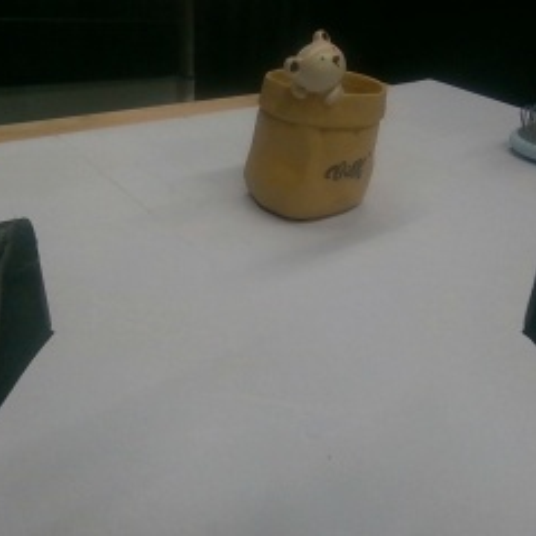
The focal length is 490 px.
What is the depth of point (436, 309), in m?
0.242
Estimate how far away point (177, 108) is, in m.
0.513
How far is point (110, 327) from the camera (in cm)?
20.9
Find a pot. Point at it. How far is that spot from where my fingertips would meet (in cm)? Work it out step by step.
Where the fingertips would meet: pixel (285, 247), depth: about 10.8 cm
Pot: pixel (316, 144), depth: about 27.7 cm
Forward = object depth - fingertip depth = 27.7 - 10.8 = 16.9 cm
Right of the fingertips: about 2.5 cm
Down from the fingertips: about -6.7 cm
Straight-line distance = sqrt(forward^2 + right^2 + down^2) = sqrt(16.9^2 + 2.5^2 + (-6.7)^2) = 18.4 cm
